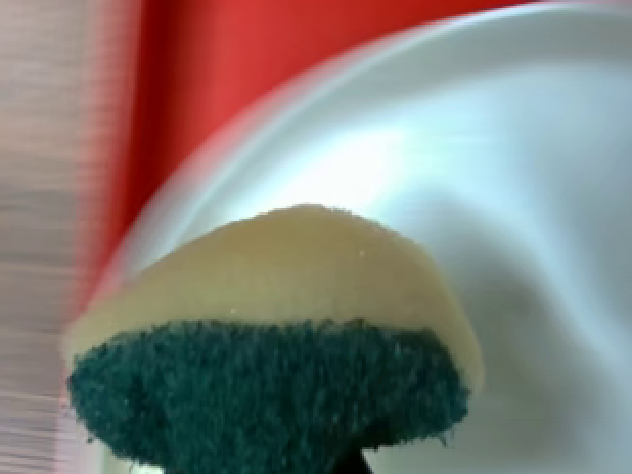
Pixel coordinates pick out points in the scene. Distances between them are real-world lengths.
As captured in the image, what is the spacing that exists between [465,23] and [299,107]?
0.119 ft

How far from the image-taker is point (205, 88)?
135mm

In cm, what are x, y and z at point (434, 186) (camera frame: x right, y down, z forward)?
(2.4, -1.0, 13.5)

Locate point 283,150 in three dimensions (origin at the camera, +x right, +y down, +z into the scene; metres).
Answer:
(-0.007, -0.018, 0.136)

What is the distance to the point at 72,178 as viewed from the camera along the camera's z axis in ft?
0.461

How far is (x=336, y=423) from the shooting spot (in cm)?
7.0

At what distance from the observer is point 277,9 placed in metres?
0.131

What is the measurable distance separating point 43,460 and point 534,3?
0.146 metres

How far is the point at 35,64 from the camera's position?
0.449 ft

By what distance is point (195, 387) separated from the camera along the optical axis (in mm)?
70

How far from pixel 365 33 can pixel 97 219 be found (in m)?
0.069

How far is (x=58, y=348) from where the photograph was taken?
14.8cm

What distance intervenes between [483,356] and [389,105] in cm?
5.5

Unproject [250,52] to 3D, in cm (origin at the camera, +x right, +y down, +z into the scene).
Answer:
(-1.3, -3.8, 13.3)

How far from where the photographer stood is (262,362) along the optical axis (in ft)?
0.225

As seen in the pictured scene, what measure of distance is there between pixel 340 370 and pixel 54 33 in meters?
0.105

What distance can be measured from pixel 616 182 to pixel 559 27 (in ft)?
0.106

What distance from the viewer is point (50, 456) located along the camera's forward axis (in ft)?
0.499
